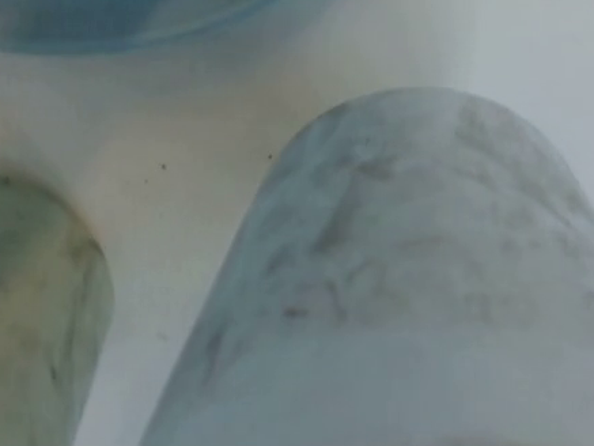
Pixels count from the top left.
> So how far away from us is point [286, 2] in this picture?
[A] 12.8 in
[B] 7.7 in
B
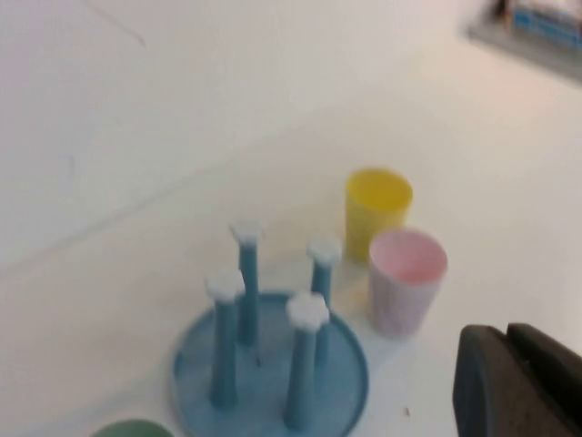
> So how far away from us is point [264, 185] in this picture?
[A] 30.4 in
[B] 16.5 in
A
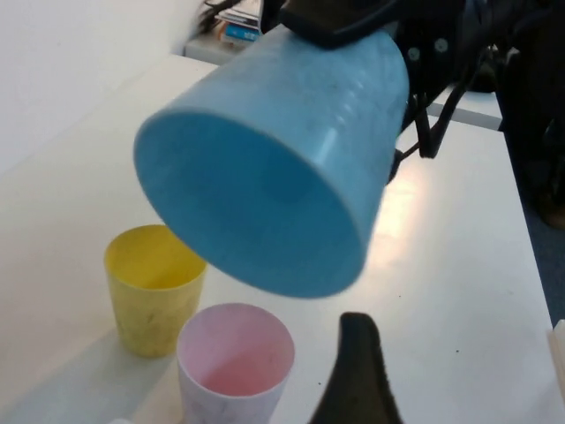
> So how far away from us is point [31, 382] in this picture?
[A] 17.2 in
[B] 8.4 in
A
